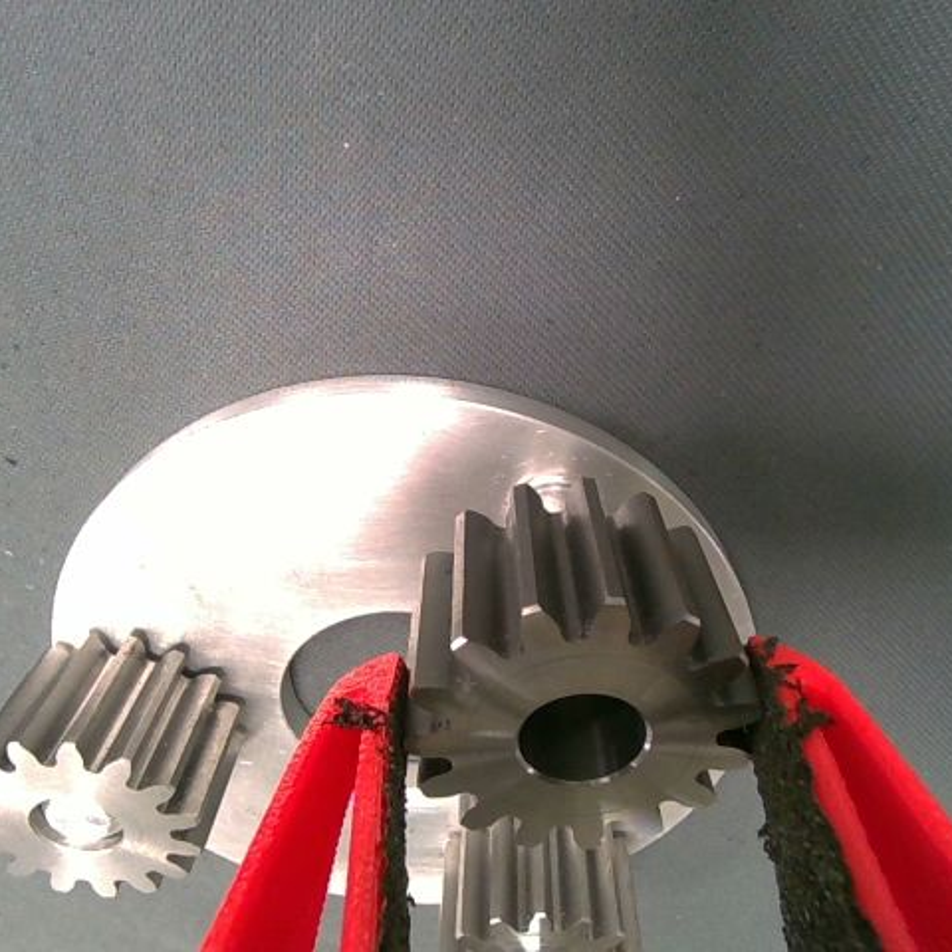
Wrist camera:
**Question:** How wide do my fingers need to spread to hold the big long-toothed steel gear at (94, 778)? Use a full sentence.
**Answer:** The big long-toothed steel gear at (94, 778) has a width of 0.040 metres.

